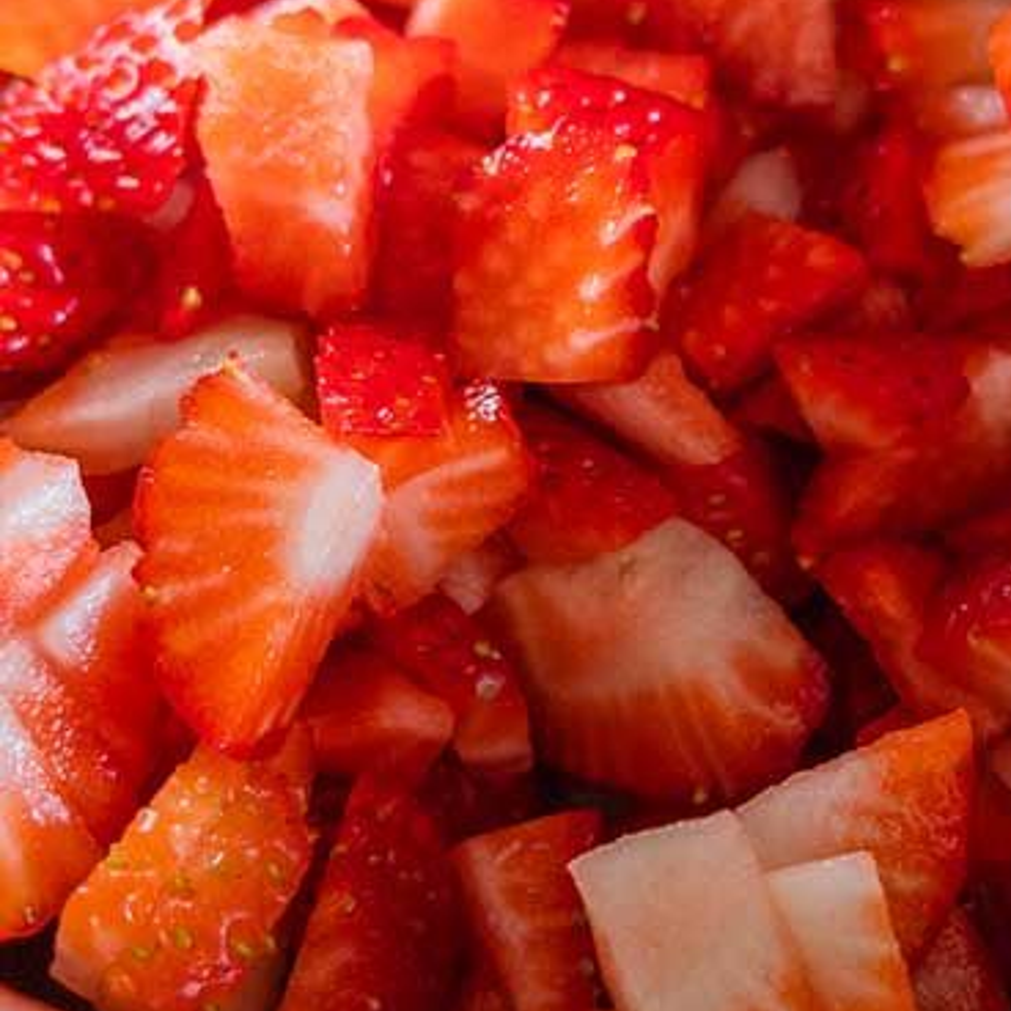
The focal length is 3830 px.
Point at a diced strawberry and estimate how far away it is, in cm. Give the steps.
Pixel: (248, 556)
Opposite edges: (234, 751), (262, 383)
Size in pixels = sqrt((262 - 234)**2 + (751 - 383)**2) = 369 px
Actual size ~ 1.8 cm
Distance = focal length * actual size / size in pixels = 3830 * 1.8 / 369 = 18.7 cm
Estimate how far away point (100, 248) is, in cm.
20.2
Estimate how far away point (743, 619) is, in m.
0.194
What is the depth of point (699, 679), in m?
0.192
